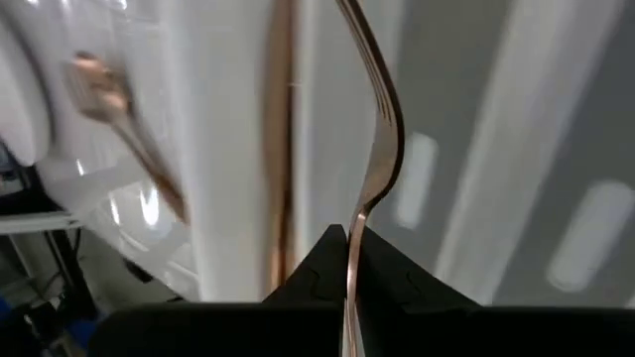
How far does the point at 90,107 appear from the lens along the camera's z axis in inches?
11.01

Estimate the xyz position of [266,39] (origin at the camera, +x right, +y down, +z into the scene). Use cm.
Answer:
(-2.4, -6.5, 14.8)

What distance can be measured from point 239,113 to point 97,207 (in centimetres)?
36.6

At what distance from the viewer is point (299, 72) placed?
15.2 centimetres

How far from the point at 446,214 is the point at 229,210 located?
107 millimetres

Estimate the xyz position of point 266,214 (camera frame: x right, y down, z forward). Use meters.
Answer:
(-0.030, 0.020, 0.185)

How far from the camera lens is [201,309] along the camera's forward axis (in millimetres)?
34

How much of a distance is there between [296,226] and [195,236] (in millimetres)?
55

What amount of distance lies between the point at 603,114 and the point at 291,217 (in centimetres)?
14.2

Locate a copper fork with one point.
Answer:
[382,129]

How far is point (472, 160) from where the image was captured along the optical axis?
122 millimetres

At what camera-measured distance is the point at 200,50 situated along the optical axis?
129 mm

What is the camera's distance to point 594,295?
0.11m

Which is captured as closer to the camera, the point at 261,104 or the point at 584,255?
the point at 584,255

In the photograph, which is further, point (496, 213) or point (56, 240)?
point (56, 240)

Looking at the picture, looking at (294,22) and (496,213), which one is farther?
(294,22)

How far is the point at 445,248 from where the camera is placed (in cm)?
14.1

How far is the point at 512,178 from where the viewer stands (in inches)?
4.56
